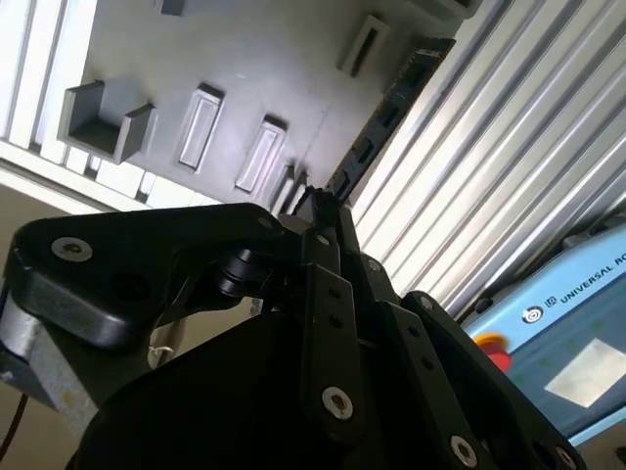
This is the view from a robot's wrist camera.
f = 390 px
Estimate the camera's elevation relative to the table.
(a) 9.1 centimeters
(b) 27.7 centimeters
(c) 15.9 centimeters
b
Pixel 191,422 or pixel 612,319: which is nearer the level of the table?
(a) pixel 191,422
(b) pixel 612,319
b
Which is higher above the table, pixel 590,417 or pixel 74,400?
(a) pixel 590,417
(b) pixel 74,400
b
